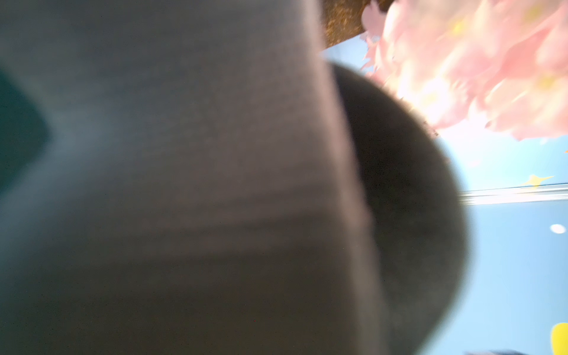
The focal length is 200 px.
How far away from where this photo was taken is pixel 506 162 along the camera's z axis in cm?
53.5

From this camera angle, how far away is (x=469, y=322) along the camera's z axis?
0.537 meters

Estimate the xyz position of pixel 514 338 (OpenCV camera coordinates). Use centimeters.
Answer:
(58.2, 33.6, 48.8)

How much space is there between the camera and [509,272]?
0.545 m

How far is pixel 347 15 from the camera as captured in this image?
22.7 cm

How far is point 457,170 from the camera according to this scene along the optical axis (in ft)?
1.956

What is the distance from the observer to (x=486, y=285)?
55.5 centimetres

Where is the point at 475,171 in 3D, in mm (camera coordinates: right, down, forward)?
(573, -58, 582)

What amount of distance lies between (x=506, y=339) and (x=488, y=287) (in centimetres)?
11.1

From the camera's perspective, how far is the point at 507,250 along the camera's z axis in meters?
0.568

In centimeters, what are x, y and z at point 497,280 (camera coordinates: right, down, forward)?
(60.6, 22.6, 55.0)

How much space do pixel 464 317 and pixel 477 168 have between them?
15.45 inches

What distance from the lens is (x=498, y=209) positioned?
2.037ft

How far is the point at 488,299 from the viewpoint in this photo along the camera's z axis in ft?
1.774
